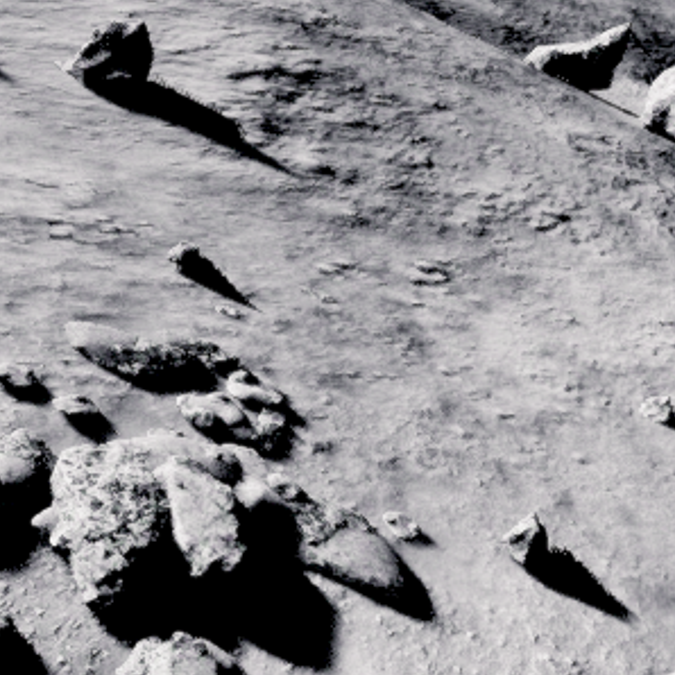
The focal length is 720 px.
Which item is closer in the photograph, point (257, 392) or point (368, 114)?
point (257, 392)

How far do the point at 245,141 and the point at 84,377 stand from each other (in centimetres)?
1686

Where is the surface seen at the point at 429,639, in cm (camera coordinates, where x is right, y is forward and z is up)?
(92, 761, -316)

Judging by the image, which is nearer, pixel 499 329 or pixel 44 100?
pixel 499 329

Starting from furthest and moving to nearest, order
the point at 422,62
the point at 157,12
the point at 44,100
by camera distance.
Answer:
1. the point at 422,62
2. the point at 157,12
3. the point at 44,100

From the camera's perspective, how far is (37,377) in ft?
29.7

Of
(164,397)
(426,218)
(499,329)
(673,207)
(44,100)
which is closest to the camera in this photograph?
(164,397)

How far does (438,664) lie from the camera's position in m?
7.32

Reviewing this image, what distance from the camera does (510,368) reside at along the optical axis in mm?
16753

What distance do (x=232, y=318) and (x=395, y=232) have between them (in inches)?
398

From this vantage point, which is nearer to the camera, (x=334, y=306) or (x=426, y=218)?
(x=334, y=306)

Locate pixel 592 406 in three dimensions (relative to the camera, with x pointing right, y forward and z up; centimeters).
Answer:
(542, 1630, -151)

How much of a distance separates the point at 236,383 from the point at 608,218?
2467 centimetres

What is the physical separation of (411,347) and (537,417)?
9.51 ft

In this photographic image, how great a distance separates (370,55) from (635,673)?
36845 mm

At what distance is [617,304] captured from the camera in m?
23.7

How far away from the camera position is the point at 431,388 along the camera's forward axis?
554 inches

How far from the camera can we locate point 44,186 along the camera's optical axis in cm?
1569

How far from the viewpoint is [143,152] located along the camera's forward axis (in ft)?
66.9

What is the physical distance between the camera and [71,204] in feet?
50.3

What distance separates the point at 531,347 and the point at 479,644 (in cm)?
1132

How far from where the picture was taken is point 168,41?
3103cm

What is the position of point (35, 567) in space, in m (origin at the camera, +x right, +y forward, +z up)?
(-2.77, 6.31, -2.10)
